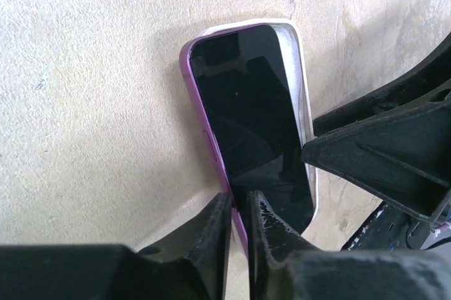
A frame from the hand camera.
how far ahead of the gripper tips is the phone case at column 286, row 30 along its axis 9.5cm
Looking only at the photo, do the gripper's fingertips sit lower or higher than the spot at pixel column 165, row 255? higher
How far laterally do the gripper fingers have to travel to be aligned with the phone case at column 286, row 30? right: 2.9cm
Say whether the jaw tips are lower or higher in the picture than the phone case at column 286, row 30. lower
